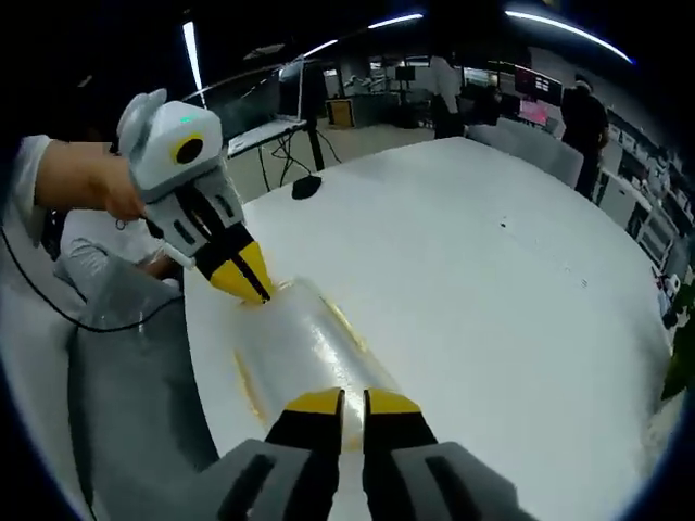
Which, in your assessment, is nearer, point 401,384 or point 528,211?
point 401,384

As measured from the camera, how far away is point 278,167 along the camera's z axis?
2557mm

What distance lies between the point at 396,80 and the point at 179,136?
16.971 ft

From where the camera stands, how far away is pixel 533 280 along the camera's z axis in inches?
11.00

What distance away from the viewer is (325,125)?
407.2cm

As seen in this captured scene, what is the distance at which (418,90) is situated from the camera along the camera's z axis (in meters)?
3.40

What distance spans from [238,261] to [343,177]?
482mm

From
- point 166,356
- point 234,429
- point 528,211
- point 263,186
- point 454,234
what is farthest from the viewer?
point 263,186

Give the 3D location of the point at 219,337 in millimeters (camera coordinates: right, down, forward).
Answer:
(-186, 90, 286)

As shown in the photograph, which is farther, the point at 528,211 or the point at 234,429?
the point at 528,211

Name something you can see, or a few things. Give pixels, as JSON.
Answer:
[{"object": "grey sleeve", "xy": [304, 342]}]

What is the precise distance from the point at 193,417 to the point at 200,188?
0.934 feet

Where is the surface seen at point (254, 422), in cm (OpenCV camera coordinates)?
(-10.5, 16.6, 20.2)

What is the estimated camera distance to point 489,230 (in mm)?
370

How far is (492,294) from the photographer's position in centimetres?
27.8

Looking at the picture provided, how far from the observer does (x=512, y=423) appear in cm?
16.0

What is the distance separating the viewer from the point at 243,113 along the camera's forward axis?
12.562 ft

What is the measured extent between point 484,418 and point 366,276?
24.7cm
